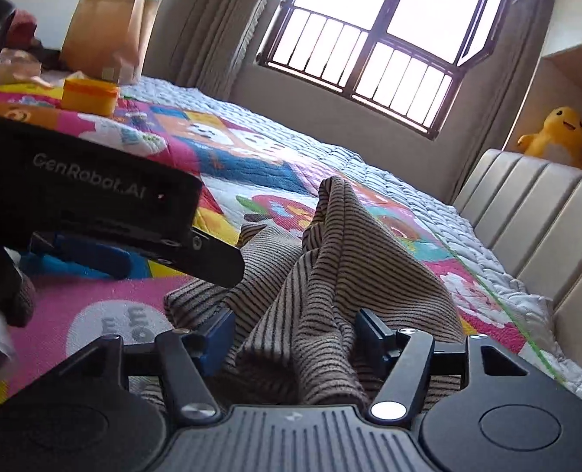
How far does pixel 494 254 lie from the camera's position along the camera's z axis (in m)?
0.76

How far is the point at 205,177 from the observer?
0.39m

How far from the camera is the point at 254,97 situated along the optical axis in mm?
2136

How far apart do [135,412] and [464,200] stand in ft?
4.33

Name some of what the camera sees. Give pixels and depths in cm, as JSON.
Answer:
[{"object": "paper bag", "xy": [108, 34], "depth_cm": 81.0}, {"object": "orange tub", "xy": [91, 97], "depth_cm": 46.2}]

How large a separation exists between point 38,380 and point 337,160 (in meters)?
1.02

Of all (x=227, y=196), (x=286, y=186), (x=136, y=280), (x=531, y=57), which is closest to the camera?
(x=136, y=280)

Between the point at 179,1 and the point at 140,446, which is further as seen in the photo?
the point at 179,1

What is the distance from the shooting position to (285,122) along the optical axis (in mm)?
2144

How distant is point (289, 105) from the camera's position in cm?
210.4

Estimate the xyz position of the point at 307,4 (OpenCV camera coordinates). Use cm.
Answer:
(11.6, -170.0, 193.5)

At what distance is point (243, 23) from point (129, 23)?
130.9 centimetres

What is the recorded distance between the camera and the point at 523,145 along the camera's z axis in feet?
3.47

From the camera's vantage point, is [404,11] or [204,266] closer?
[204,266]

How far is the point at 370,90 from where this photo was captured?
6.678 ft

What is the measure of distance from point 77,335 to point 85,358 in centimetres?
8.7

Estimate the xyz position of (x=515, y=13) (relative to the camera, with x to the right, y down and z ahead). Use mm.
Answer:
(1505, -1507, 1372)

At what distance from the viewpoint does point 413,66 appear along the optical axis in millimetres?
1906
